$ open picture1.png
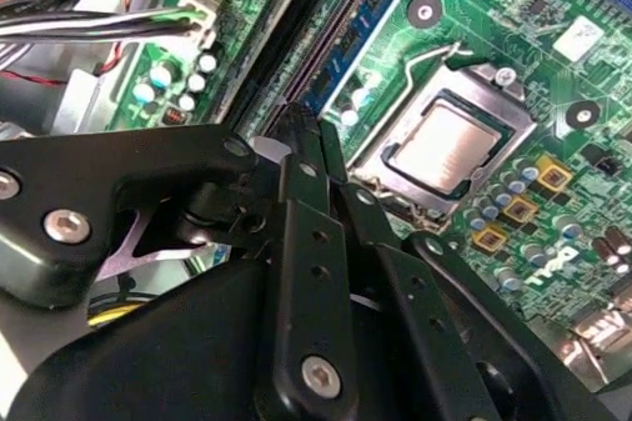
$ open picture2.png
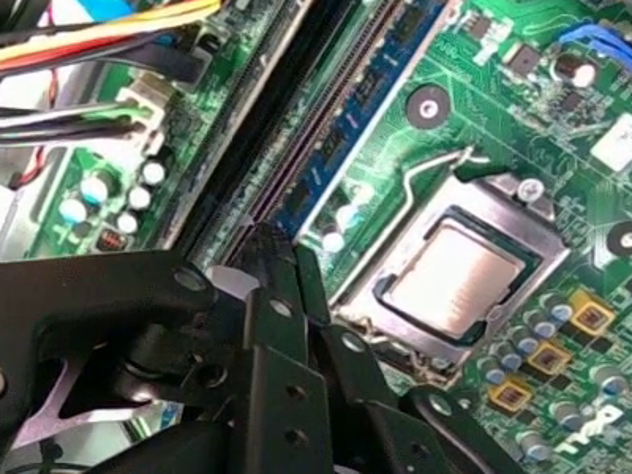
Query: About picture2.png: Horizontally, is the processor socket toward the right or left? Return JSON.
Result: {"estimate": "right"}
